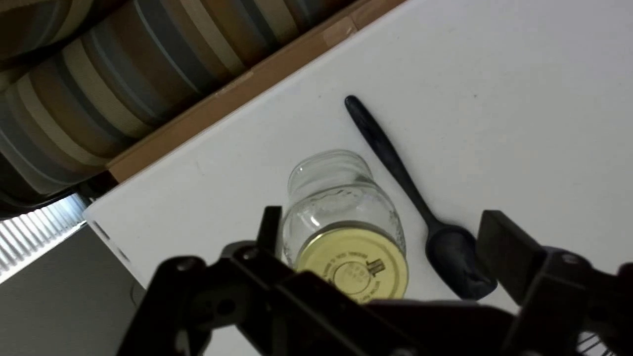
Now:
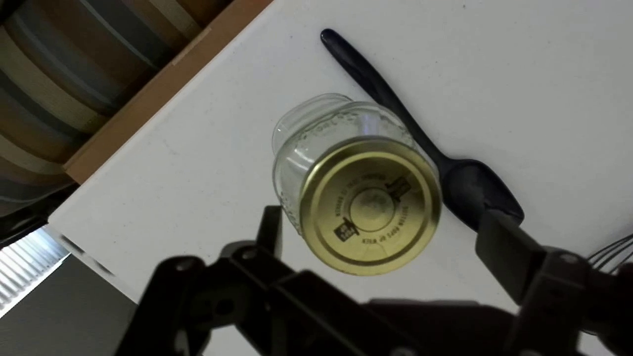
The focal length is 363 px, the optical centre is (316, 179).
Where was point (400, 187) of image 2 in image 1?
[377, 266]
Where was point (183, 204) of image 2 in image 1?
[202, 217]
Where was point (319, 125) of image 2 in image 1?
[326, 195]
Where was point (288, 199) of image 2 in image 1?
[290, 249]
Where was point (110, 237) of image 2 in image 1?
[135, 233]
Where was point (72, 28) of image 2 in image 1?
[138, 53]
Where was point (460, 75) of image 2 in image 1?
[461, 152]
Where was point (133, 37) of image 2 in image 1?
[187, 67]
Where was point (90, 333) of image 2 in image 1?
[91, 299]
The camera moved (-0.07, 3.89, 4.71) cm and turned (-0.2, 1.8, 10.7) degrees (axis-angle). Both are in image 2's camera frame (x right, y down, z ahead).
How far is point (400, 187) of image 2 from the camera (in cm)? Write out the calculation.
Same point in image 1: (377, 266)
Lens distortion: small
Corrected for the turn = (377, 266) rotated by (0.2, -1.8, -10.7) degrees = (380, 253)
Shift in y = 253 - 187 = 66 px
Pixels from centre = 253 - 179 = 74 px
Depth = (focal length * move down - pixels from centre * move ahead) / shift = (363 * 3.89 - 74 * 4.71) / 66 = (1412.07 - 348.54) / 66 = 1063.53 / 66 = 16.1 cm
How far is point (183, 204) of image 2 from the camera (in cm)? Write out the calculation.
Same point in image 1: (202, 217)
Lens distortion: small
Corrected for the turn = (202, 217) rotated by (0.2, -1.8, -10.7) degrees = (199, 238)
Shift in y = 238 - 204 = 34 px
Pixels from centre = 238 - 179 = 59 px
Depth = (focal length * move down - pixels from centre * move ahead) / shift = (363 * 3.89 - 59 * 4.71) / 34 = (1412.07 - 277.89) / 34 = 1134.18 / 34 = 33.4 cm
